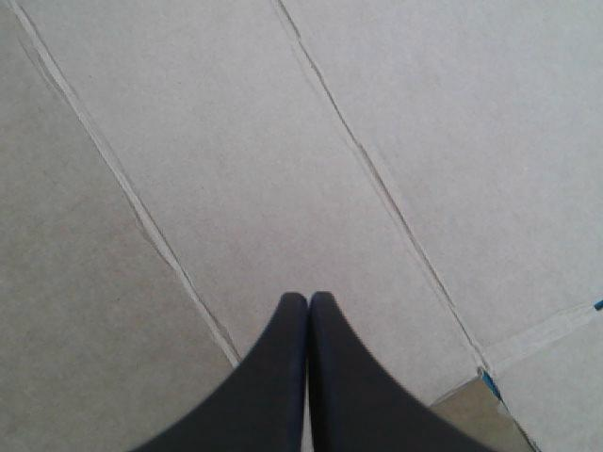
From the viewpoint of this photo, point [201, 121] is 21.2 centimeters away.
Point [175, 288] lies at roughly 21.5 centimeters from the camera.
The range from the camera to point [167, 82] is 21.1 centimeters.
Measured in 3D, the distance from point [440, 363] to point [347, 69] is 14.5 centimeters.
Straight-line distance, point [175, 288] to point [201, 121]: 7.8 centimeters.
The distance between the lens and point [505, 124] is 21.7 centimeters.
